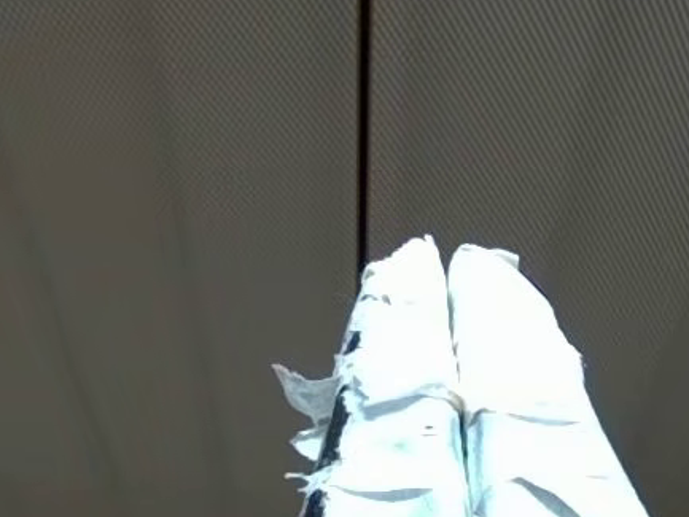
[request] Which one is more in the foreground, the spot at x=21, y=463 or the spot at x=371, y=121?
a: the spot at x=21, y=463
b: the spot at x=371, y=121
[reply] b
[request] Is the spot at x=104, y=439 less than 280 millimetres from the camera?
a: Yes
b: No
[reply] b
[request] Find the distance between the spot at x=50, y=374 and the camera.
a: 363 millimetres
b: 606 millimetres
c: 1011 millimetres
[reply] a
